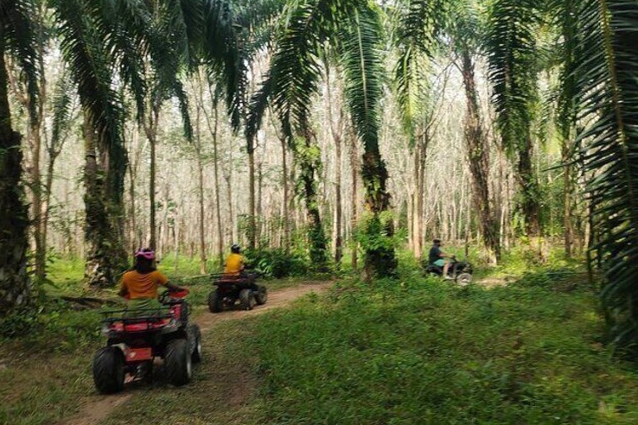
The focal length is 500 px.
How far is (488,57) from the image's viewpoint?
24.3 ft

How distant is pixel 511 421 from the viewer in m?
3.72

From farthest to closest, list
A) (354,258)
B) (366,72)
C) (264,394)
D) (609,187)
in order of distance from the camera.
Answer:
(354,258) → (366,72) → (264,394) → (609,187)

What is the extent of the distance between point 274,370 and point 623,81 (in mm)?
4660

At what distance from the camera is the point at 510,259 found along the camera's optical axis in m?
15.5

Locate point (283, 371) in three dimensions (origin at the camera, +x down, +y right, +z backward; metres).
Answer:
(1.84, -0.40, -5.77)

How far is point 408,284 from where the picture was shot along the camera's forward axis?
1115cm

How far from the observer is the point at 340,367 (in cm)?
562

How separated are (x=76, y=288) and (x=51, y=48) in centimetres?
1004

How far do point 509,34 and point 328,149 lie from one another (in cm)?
2876

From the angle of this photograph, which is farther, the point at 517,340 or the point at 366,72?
the point at 366,72

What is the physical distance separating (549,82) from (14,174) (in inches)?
504

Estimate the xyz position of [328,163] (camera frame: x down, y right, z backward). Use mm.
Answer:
(-3627, 758, -37037)

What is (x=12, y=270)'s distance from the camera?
7700mm

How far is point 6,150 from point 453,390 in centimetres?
716

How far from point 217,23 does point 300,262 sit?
983 centimetres

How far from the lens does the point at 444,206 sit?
45328 mm

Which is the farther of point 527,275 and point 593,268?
point 527,275

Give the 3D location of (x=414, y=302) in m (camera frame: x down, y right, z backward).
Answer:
(1.62, 1.71, -8.84)

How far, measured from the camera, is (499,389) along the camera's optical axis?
432cm

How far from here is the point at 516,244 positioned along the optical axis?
1510 centimetres

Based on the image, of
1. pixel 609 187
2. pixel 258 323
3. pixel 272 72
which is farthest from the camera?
pixel 258 323

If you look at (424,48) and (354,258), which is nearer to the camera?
(424,48)
